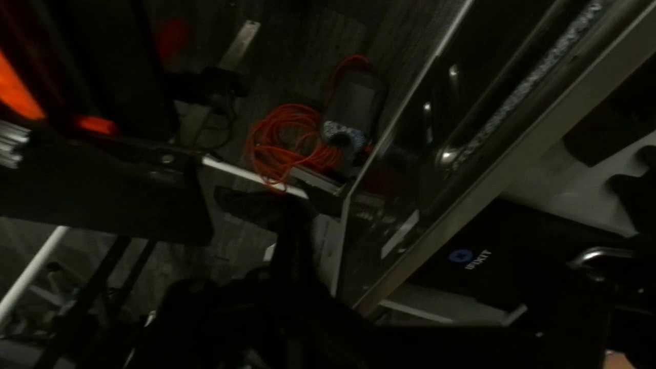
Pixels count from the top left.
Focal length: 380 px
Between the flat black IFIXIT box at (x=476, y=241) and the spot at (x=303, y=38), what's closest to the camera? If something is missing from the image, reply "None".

The flat black IFIXIT box at (x=476, y=241).

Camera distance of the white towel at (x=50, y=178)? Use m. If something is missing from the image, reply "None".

None

